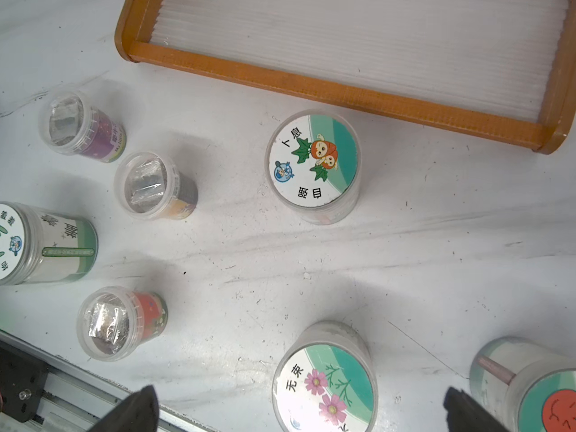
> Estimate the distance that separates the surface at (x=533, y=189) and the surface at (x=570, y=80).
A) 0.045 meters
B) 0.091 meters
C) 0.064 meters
B
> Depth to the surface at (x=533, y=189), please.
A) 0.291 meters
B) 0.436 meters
A
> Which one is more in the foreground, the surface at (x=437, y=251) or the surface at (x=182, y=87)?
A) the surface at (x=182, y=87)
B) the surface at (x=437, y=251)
B
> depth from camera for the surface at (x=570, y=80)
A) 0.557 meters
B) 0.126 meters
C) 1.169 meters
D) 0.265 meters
D
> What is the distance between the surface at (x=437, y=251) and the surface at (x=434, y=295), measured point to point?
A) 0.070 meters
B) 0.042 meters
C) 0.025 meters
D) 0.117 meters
B
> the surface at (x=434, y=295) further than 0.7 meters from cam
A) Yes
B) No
B
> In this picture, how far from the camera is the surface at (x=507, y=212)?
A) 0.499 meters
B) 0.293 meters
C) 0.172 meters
B
